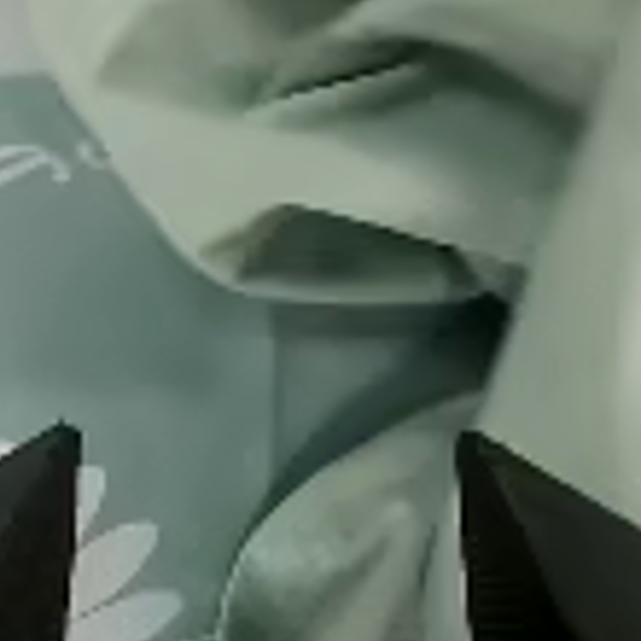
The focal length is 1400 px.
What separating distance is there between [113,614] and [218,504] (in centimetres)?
3.3

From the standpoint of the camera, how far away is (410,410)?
332 millimetres

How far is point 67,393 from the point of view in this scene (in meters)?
0.29

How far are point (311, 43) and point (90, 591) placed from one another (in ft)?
0.42

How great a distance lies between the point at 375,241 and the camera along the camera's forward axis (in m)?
0.31

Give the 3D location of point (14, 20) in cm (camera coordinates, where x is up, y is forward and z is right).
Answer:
(5.8, 26.9, -5.9)

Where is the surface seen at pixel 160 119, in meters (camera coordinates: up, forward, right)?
(0.041, 0.283, -0.033)

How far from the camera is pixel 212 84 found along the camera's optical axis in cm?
29.0

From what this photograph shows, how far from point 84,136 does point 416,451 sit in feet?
0.35

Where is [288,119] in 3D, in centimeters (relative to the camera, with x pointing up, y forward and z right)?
(4.2, 29.4, -0.7)

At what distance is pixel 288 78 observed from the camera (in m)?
0.29

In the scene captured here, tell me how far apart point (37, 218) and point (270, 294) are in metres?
0.06

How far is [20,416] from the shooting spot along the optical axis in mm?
287

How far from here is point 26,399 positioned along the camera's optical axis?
0.29 meters

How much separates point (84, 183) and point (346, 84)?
6.0 centimetres

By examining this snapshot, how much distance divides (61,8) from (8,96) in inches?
0.79

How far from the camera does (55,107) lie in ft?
0.90

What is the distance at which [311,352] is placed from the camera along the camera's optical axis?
31.4cm
